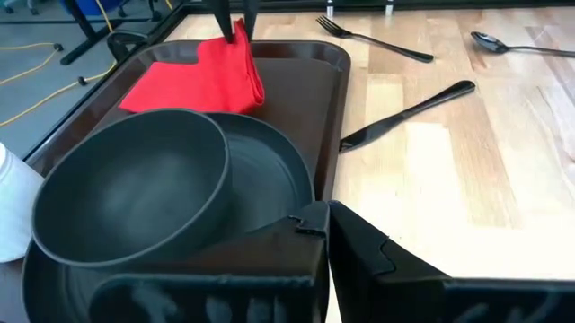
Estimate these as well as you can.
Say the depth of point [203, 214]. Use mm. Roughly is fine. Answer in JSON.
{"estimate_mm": 197}
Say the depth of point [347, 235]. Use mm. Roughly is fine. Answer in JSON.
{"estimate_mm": 76}
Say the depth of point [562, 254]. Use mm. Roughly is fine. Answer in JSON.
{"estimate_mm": 235}
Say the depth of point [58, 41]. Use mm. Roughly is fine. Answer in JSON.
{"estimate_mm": 2562}
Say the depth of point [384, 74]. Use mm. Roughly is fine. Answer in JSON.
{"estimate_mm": 414}
